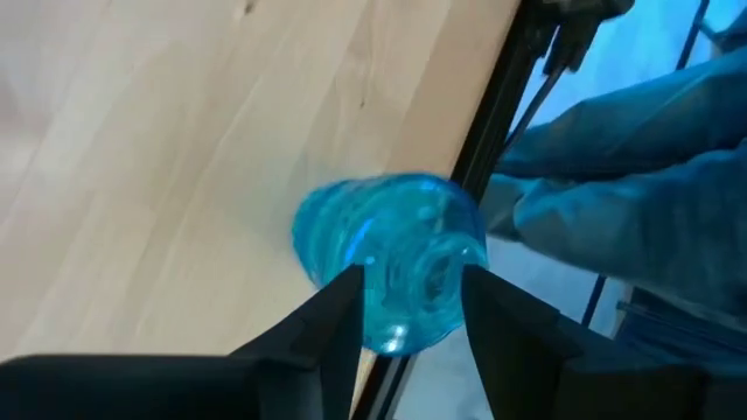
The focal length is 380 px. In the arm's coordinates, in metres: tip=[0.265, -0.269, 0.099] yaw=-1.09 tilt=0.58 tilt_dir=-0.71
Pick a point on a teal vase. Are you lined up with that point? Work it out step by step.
Teal vase: pixel (391, 263)
Going straight down, the gripper lands at: (381, 266)
Error right in the image ~ 0.004 m
Error up in the image ~ 0.000 m
Image right, in the arm's axes = (cos(yaw), sin(yaw)) = (cos(-1.09), sin(-1.09)) = (0.462, -0.887)
Image up, in the arm's axes = (-sin(yaw), cos(yaw)) = (0.887, 0.462)
Move = error right * image right + error up * image up = 0.004 * (0.462, -0.887) + 0.000 * (0.887, 0.462) = (0.002, -0.004) m
Target = tip + move = (0.265, -0.269) + (0.002, -0.004) = (0.267, -0.273) m
Length of the move = sqrt(0.002**2 + (-0.004)**2) = 0.004 m
Lined up (within 0.02 m)? 0.004 < 0.02, so yes
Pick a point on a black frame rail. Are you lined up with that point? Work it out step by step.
Black frame rail: pixel (490, 111)
Going straight down, the gripper lands at: (381, 266)
Error right in the image ~ 0.129 m
Error up in the image ~ 0.065 m
Image right, in the arm's axes = (cos(yaw), sin(yaw)) = (cos(-1.09), sin(-1.09)) = (0.462, -0.887)
Image up, in the arm's axes = (-sin(yaw), cos(yaw)) = (0.887, 0.462)
Move = error right * image right + error up * image up = 0.129 * (0.462, -0.887) + 0.065 * (0.887, 0.462) = (0.117, -0.084) m
Target = tip + move = (0.265, -0.269) + (0.117, -0.084) = (0.382, -0.353) m
Length of the move = sqrt(0.117**2 + (-0.084)**2) = 0.144 m
Lined up (within 0.02 m)? 0.144 >= 0.02, so no
